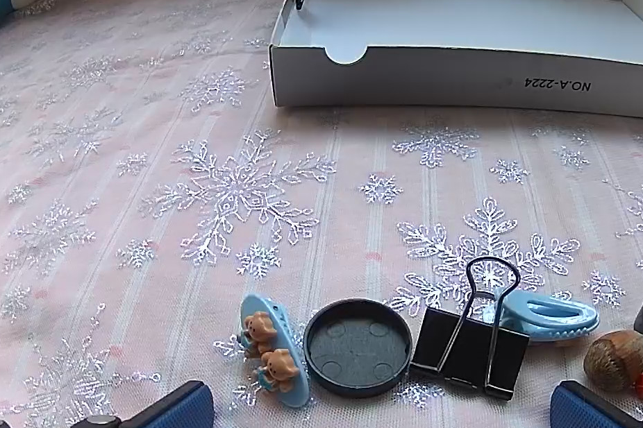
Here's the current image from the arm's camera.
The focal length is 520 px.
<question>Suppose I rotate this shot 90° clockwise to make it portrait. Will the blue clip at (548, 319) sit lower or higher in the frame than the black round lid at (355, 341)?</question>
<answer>Lower</answer>
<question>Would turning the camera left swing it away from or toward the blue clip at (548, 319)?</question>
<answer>Away from</answer>
